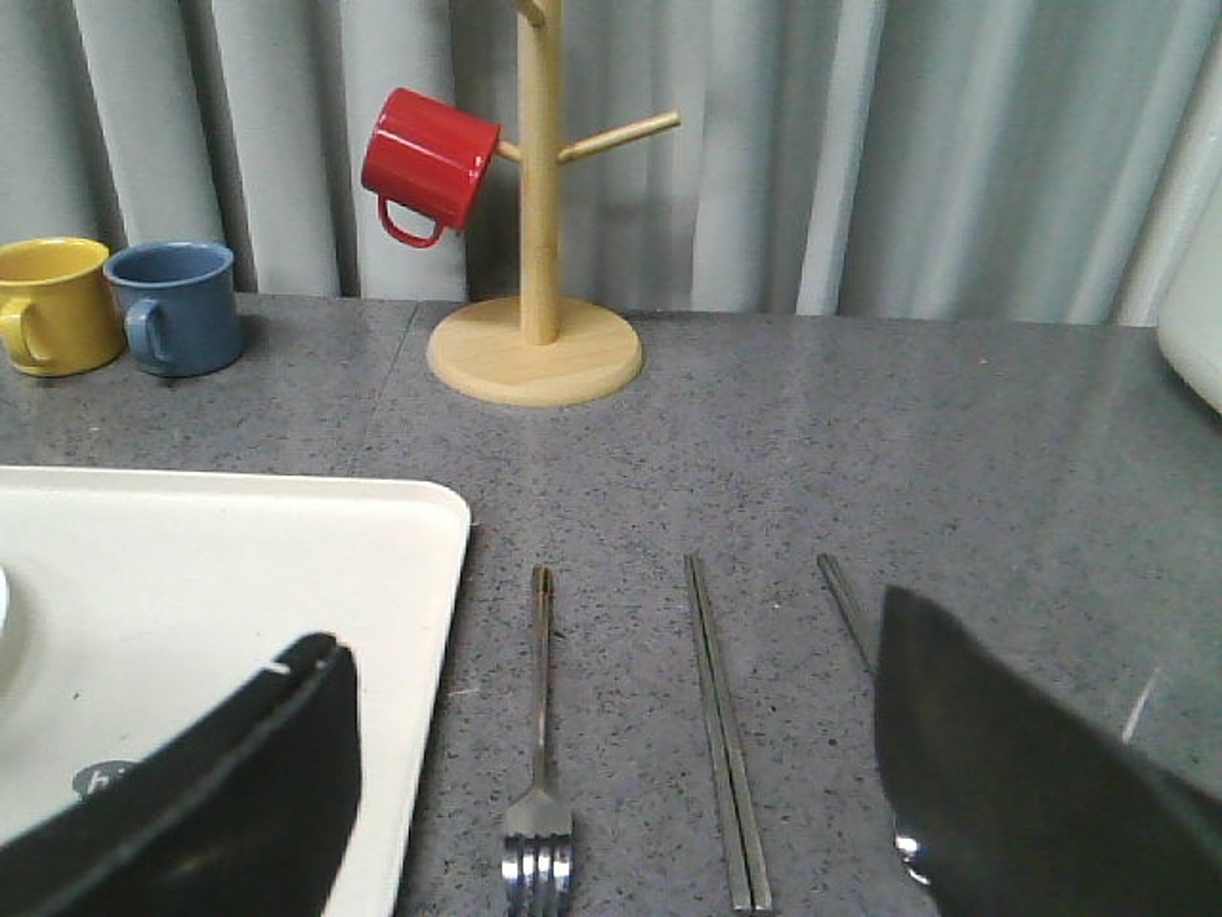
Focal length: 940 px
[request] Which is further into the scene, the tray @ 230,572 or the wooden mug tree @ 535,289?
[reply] The wooden mug tree.
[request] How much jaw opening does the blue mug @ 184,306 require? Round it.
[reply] Around 0.07 metres.
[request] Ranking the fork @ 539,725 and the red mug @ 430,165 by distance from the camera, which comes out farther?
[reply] The red mug.
